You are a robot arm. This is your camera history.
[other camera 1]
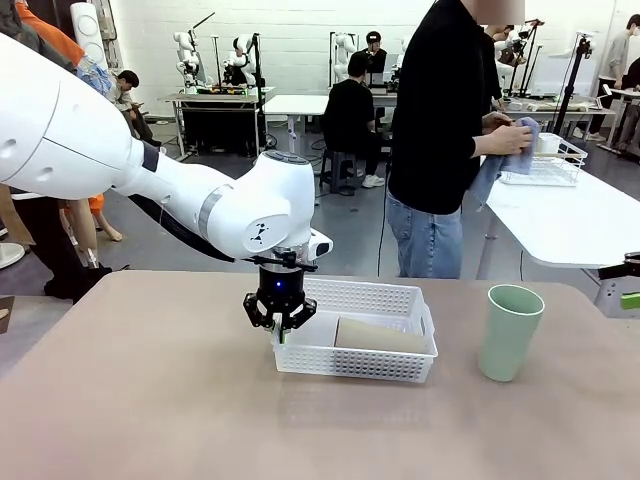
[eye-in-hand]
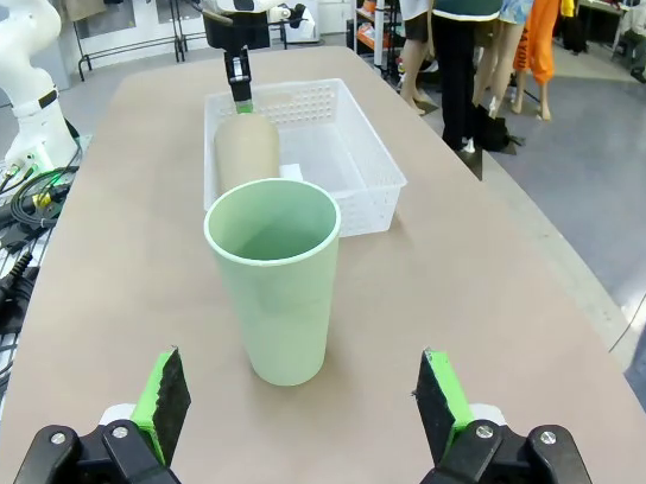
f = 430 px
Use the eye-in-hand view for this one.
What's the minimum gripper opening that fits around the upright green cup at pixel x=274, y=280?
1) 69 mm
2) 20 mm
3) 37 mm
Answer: 1) 69 mm
